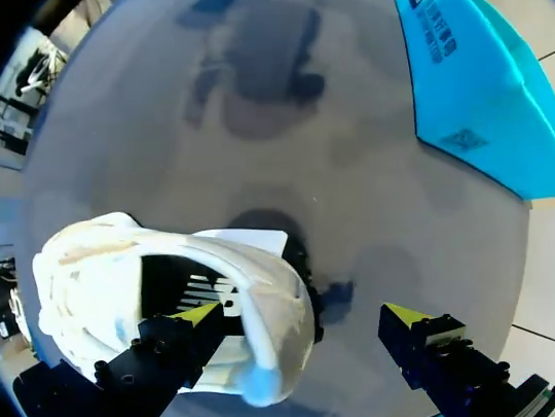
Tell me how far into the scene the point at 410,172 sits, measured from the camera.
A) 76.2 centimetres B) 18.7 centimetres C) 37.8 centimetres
B
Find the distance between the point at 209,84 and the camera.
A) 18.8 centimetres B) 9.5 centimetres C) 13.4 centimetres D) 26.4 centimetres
A
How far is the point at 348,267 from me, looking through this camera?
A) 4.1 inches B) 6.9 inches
B
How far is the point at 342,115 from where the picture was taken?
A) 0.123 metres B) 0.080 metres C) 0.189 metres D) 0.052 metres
C
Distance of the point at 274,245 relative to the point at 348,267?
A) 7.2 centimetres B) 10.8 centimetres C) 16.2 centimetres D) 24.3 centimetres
A
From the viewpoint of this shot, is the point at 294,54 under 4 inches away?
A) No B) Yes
A
